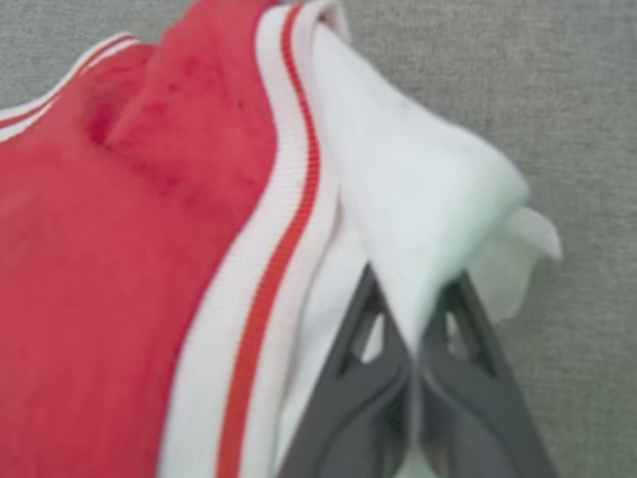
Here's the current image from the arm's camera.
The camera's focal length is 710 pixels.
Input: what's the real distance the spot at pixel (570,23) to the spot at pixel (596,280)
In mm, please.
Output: That's roughly 73 mm.
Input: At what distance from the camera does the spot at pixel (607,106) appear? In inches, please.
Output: Estimated at 7 in.
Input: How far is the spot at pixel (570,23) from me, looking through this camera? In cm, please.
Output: It's roughly 18 cm from the lens.
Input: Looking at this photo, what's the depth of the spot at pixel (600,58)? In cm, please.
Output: It's roughly 18 cm from the lens.
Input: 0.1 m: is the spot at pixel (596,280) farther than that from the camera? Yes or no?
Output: yes
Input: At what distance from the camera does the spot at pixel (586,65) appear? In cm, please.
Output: I'd say 18 cm.
